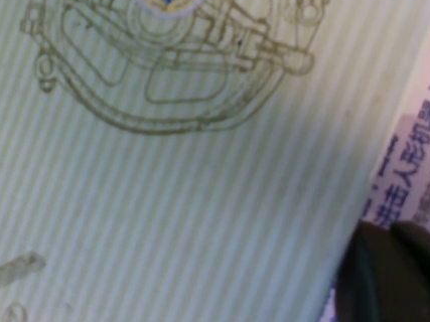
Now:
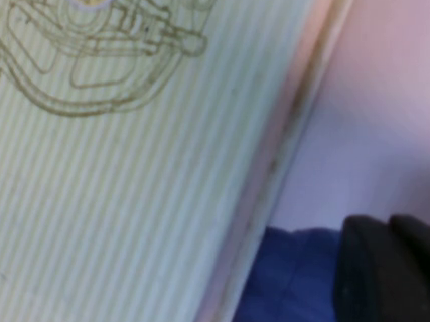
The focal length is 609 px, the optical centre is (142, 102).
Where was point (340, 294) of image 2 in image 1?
on the gripper
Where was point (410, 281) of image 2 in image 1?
on the gripper
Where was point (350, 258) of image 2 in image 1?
on the gripper
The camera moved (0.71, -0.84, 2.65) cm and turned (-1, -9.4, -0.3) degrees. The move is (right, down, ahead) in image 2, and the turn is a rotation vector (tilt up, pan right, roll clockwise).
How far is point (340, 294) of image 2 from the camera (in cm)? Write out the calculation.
Same point in image 1: it moves with the camera, so can't triangulate
Depth ≈ 11.4 cm
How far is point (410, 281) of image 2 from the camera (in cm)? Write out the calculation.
Same point in image 1: it moves with the camera, so can't triangulate
Depth ≈ 9.1 cm
